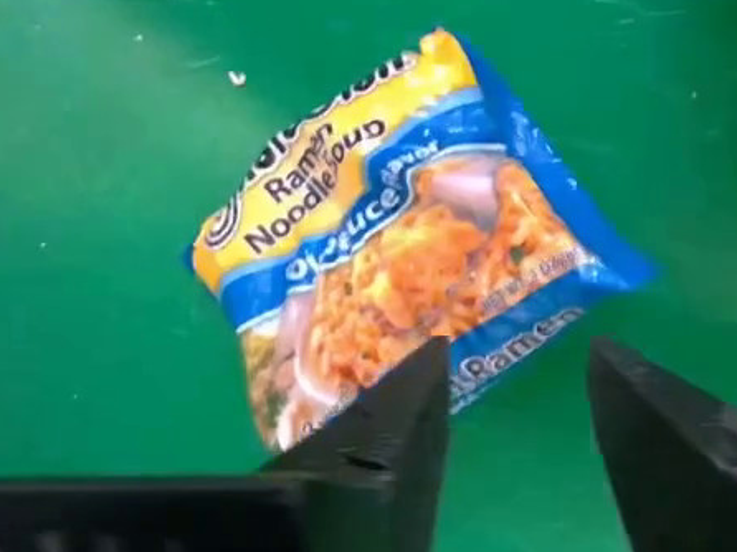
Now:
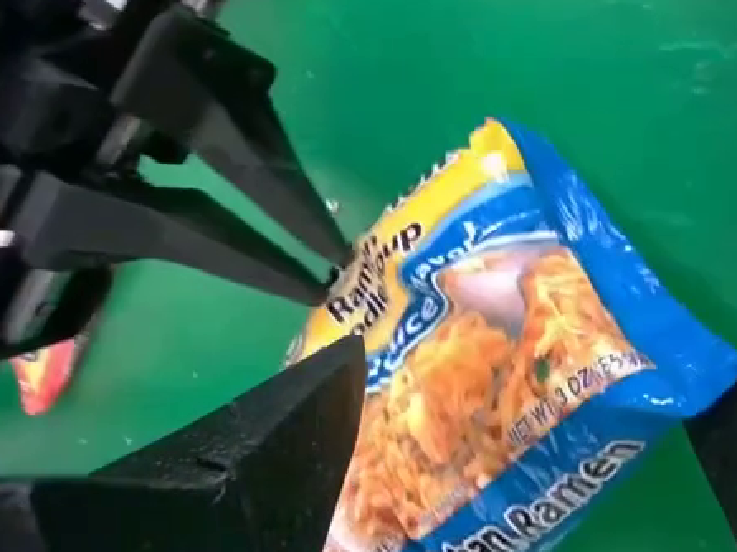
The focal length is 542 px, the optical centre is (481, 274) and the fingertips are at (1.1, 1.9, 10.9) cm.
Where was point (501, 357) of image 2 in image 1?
[475, 244]
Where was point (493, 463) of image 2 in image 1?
[460, 325]
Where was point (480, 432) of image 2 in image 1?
[453, 301]
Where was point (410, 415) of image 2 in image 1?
[376, 289]
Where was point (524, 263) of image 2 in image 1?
[491, 170]
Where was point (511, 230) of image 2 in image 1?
[470, 139]
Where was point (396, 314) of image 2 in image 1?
[346, 200]
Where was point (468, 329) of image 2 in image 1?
[435, 220]
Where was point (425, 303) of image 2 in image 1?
[384, 193]
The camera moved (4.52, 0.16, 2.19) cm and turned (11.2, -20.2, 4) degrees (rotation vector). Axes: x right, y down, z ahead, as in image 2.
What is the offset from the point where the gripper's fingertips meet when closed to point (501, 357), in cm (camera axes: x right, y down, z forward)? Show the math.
Same point in image 1: (475, 244)
Lens distortion: small
Without the rotation = (475, 244) rotated by (-11.2, 20.2, -4) degrees = (677, 346)
Disparity in x = 677 - 501 = 176 px
Pixels from centre = 677 - 481 = 196 px
Depth = (focal length * move right - pixels from centre * move ahead) / disparity = (542 * 4.52 - 196 * 2.19) / 176 = (2449.84 - 429.24) / 176 = 2020.6 / 176 = 11.5 cm
Right of the camera = (x - centre x) * depth / focal length = (501 - 481) * 11.5 / 542 = 0.4 cm
Down from the camera = (y - centre y) * depth / focal length = (357 - 274) * 11.5 / 542 = 1.8 cm
Offset = (right, down, depth) - fingertips = (0.4, 1.8, 11.5) - (1.1, 1.9, 10.9) = (-0.7, -0.1, 0.6) cm
Between the fingers? maybe
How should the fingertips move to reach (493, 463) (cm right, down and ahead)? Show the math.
Same point in image 1: (460, 325)
Lens distortion: small
Without the rotation = (460, 325) rotated by (-11.2, 20.2, -4) degrees = (669, 436)
Disparity in x = 669 - 493 = 176 px
Pixels from centre = 669 - 481 = 188 px
Depth = (focal length * move right - pixels from centre * move ahead) / disparity = (542 * 4.52 - 188 * 2.19) / 176 = (2449.84 - 411.72) / 176 = 2038.12 / 176 = 11.6 cm
Right of the camera = (x - centre x) * depth / focal length = (493 - 481) * 11.6 / 542 = 0.3 cm
Down from the camera = (y - centre y) * depth / focal length = (463 - 274) * 11.6 / 542 = 4.0 cm
Offset = (right, down, depth) - fingertips = (0.3, 4.0, 11.6) - (1.1, 1.9, 10.9) = (-0.8, 2.1, 0.7) cm
Between the fingers? no
